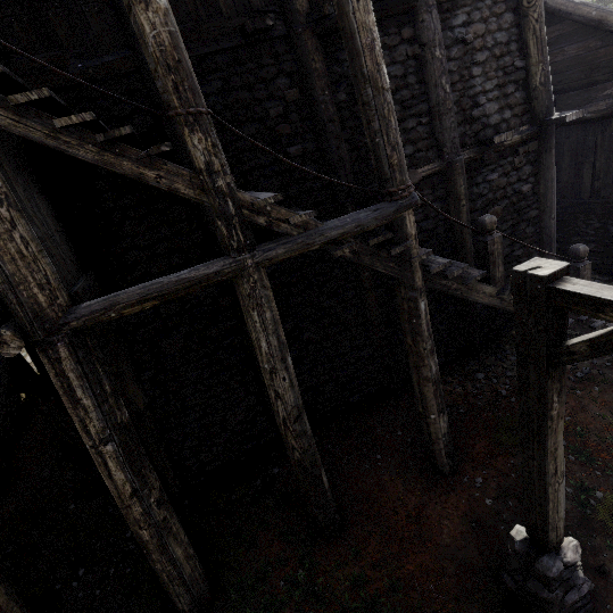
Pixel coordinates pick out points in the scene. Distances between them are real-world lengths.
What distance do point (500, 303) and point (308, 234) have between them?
11.9 feet

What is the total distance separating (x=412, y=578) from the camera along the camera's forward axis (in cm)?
557

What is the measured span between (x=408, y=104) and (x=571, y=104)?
6644mm

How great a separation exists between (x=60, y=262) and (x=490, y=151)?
8.19 meters

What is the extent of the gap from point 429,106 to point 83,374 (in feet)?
24.4

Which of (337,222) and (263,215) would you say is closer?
(263,215)

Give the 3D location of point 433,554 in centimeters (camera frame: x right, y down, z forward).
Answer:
(197, 386, 581)

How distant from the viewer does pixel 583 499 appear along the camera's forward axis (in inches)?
240

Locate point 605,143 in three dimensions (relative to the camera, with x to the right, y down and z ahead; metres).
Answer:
(7.81, -4.27, 9.83)

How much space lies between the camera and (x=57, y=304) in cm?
393

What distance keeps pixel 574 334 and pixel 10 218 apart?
11114 millimetres

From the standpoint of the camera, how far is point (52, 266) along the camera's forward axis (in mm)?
3972

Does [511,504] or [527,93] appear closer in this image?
[511,504]

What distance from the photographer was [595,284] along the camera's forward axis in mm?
2810

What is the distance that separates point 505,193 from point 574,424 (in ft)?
16.3

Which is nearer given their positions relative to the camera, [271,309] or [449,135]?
[271,309]

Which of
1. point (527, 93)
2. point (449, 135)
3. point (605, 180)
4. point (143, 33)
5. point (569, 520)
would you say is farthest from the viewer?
point (605, 180)

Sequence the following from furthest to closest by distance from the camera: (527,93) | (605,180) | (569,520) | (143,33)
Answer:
(605,180) → (527,93) → (569,520) → (143,33)

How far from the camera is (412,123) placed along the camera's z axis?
712 centimetres

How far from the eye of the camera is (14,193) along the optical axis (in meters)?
4.05

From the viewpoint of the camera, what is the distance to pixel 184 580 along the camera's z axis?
5.36 metres

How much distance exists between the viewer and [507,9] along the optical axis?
7.17 metres

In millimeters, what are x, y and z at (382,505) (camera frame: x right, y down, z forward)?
(1349, 3575, 6651)
